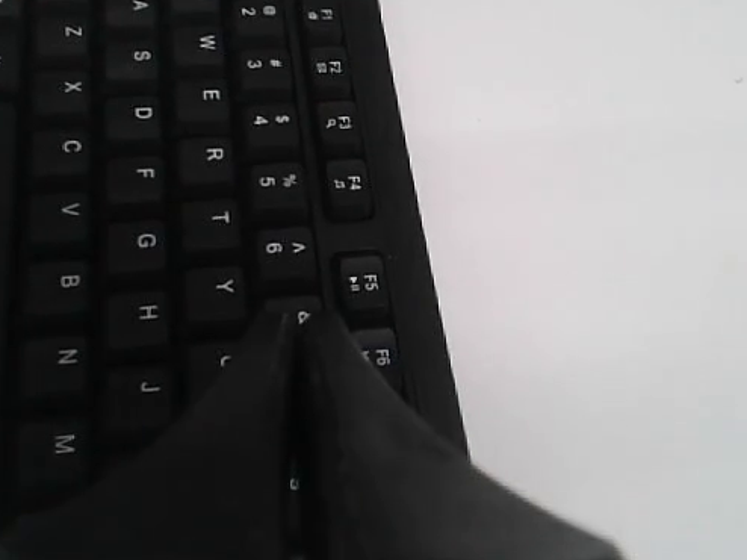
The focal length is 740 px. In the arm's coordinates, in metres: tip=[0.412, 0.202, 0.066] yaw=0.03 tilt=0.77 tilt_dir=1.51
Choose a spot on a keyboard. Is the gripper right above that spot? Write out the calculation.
Keyboard: at (141, 150)
Where the gripper would land: (259, 446)
Gap right in the picture: about -0.035 m
Gap up in the picture: about 0.074 m
Picture right, in the arm's axes = (cos(yaw), sin(yaw)) = (cos(0.03), sin(0.03)) = (1.000, 0.030)
Picture up, in the arm's axes = (-sin(yaw), cos(yaw)) = (-0.030, 1.000)
Move = gap right * picture right + gap up * picture up = -0.035 * (1.000, 0.030) + 0.074 * (-0.030, 1.000) = (-0.037, 0.073) m
Goal = tip + move = (0.412, 0.202) + (-0.037, 0.073) = (0.375, 0.275) m
Length of the move = sqrt((-0.037)^2 + 0.073^2) = 0.082 m
Lined up (within 0.02 m)? 0.082 >= 0.02, so no
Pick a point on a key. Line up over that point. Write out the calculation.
Key: at (350, 188)
Where the gripper would land: (259, 446)
Gap right in the picture: about 0.022 m
Gap up in the picture: about 0.064 m
Picture right, in the arm's axes = (cos(yaw), sin(yaw)) = (cos(0.03), sin(0.03)) = (1.000, 0.030)
Picture up, in the arm's axes = (-sin(yaw), cos(yaw)) = (-0.030, 1.000)
Move = gap right * picture right + gap up * picture up = 0.022 * (1.000, 0.030) + 0.064 * (-0.030, 1.000) = (0.020, 0.065) m
Goal = tip + move = (0.412, 0.202) + (0.020, 0.065) = (0.432, 0.267) m
Length of the move = sqrt(0.020^2 + 0.065^2) = 0.068 m
Already lined up (within 0.02 m)? 0.068 >= 0.02, so no
